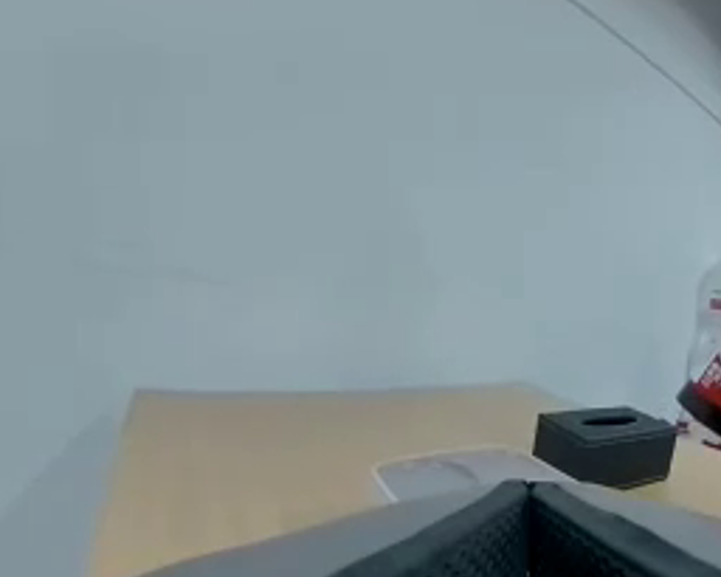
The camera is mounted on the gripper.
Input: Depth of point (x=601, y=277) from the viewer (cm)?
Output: The camera is 136.6 cm from point (x=601, y=277).
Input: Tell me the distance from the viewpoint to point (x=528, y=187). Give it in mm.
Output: It's roughly 1213 mm from the lens.
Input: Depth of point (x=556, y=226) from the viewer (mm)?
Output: Depth: 1269 mm.
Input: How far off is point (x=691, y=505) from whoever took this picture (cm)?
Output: Somewhere near 44.4 cm.
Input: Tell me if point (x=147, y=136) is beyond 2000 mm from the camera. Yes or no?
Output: no
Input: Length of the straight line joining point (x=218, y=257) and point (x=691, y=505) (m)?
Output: The distance is about 0.991 m.
